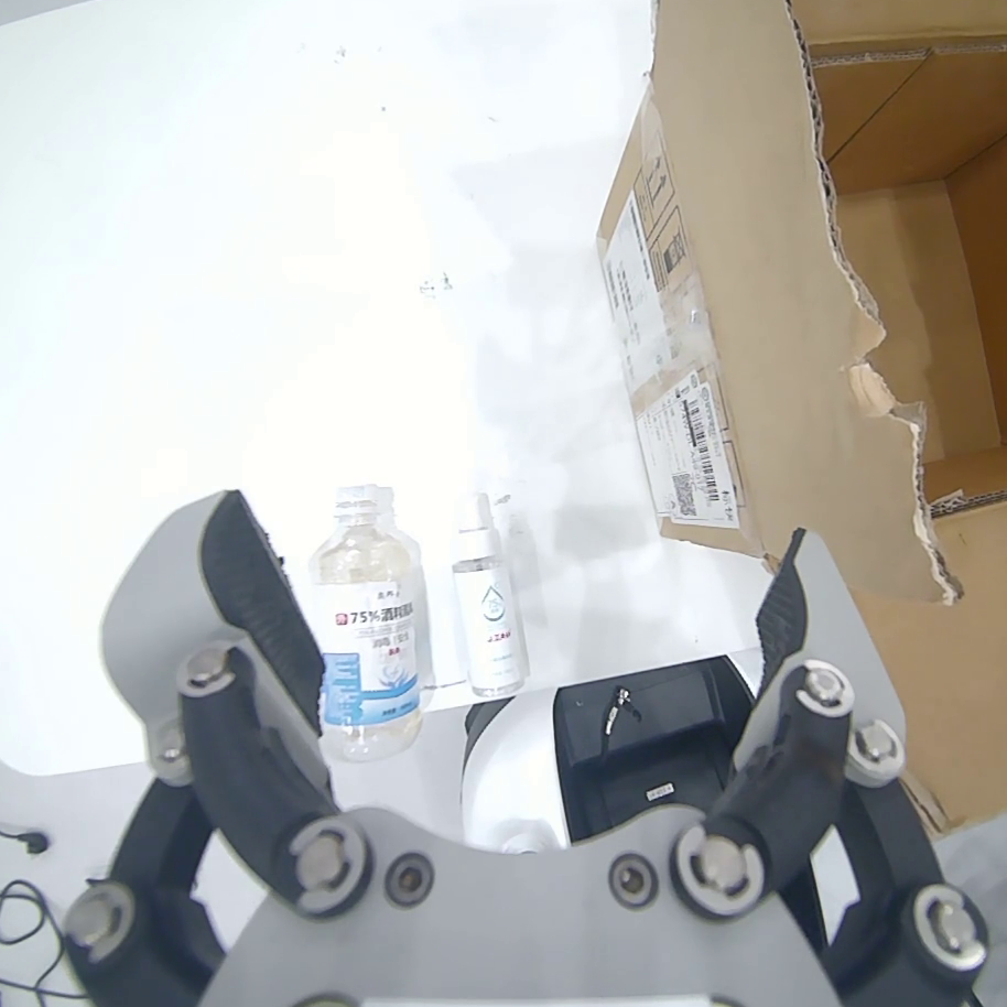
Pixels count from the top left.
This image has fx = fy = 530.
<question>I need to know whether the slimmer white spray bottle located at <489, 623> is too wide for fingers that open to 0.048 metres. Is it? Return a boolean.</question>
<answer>False</answer>
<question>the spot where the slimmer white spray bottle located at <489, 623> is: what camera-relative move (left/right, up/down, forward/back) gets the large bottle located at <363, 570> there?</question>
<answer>Right: 0.082 metres, then down: 0.038 metres, then forward: 0.018 metres</answer>
